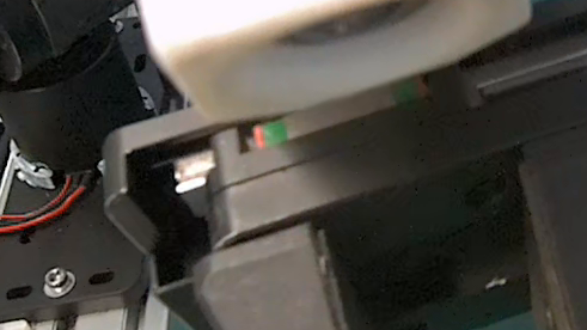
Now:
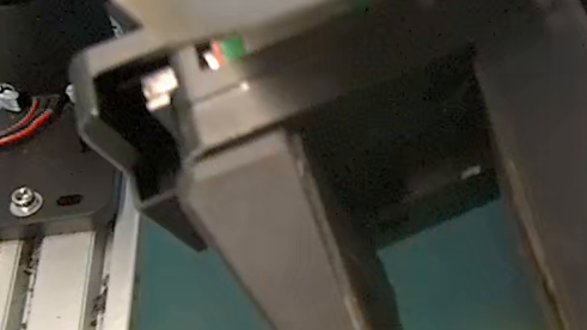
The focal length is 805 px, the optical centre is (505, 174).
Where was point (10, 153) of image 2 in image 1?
[45, 232]
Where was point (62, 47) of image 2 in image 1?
[96, 126]
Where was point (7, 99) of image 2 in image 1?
[42, 178]
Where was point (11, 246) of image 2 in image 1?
[46, 327]
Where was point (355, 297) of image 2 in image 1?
moved
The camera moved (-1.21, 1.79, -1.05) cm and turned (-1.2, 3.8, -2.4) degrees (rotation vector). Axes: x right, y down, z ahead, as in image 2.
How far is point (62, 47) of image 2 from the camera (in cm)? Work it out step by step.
Match in image 1: (96, 126)
Lens distortion: small, but non-square pixels can throw off triangulation
Depth ≈ 37.9 cm
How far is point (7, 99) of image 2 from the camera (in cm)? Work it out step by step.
Match in image 1: (42, 178)
Lens distortion: small, but non-square pixels can throw off triangulation
Depth ≈ 40.1 cm
